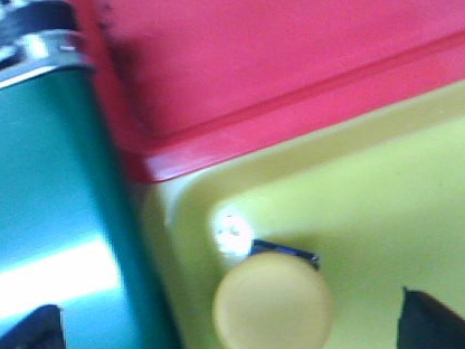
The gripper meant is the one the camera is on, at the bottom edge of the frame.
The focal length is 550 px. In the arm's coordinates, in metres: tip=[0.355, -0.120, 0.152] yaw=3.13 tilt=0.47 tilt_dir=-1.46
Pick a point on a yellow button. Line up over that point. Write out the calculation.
Yellow button: pixel (272, 312)
Spot straight below the gripper: (251, 311)
Error right in the image ≈ 0.007 m
Error up in the image ≈ -0.001 m
Image right, in the arm's axes = (cos(yaw), sin(yaw)) = (cos(3.13), sin(3.13)) = (-1.000, 0.012)
Image up, in the arm's axes = (-sin(yaw), cos(yaw)) = (-0.012, -1.000)
Move = error right × image right + error up × image up = 0.007 × (-1.000, 0.012) + (-0.001) × (-0.012, -1.000) = (-0.007, 0.001) m
Goal = tip + move = (0.355, -0.120) + (-0.007, 0.001) = (0.348, -0.119) m
Length of the move = √((-0.007)² + 0.001²) = 0.007 m
Lined up already (within 0.02 m)? 0.007 < 0.02, so yes
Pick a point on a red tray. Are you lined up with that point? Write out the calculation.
Red tray: pixel (320, 26)
Spot straight below the gripper: (251, 311)
Error right in the image ≈ 0.032 m
Error up in the image ≈ 0.119 m
Image right, in the arm's axes = (cos(yaw), sin(yaw)) = (cos(3.13), sin(3.13)) = (-1.000, 0.012)
Image up, in the arm's axes = (-sin(yaw), cos(yaw)) = (-0.012, -1.000)
Move = error right × image right + error up × image up = 0.032 × (-1.000, 0.012) + 0.119 × (-0.012, -1.000) = (-0.033, -0.119) m
Goal = tip + move = (0.355, -0.120) + (-0.033, -0.119) = (0.322, -0.239) m
Length of the move = √((-0.033)² + (-0.119)²) = 0.123 m
Lined up (within 0.02 m)? 0.123 ≥ 0.02, so no
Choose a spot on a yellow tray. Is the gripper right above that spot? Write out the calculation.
Yellow tray: pixel (454, 192)
Spot straight below the gripper: (251, 311)
Error right in the image ≈ 0.089 m
Error up in the image ≈ 0.042 m
Image right, in the arm's axes = (cos(yaw), sin(yaw)) = (cos(3.13), sin(3.13)) = (-1.000, 0.012)
Image up, in the arm's axes = (-sin(yaw), cos(yaw)) = (-0.012, -1.000)
Move = error right × image right + error up × image up = 0.089 × (-1.000, 0.012) + 0.042 × (-0.012, -1.000) = (-0.090, -0.041) m
Goal = tip + move = (0.355, -0.120) + (-0.090, -0.041) = (0.265, -0.161) m
Length of the move = √((-0.090)² + (-0.041)²) = 0.099 m
Lined up (within 0.02 m)? 0.099 ≥ 0.02, so no
